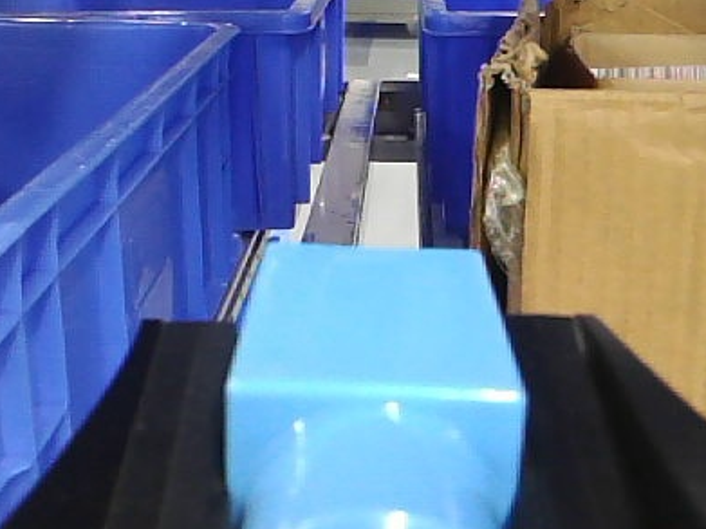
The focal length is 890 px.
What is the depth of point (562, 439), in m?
0.09
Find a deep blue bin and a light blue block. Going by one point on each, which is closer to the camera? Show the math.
Deep blue bin: pixel (33, 150), depth ≈ 61.9 cm
Light blue block: pixel (374, 421), depth ≈ 8.6 cm
Depths: 8.6 < 61.9
Answer: light blue block
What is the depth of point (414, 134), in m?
1.03
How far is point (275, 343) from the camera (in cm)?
9.2
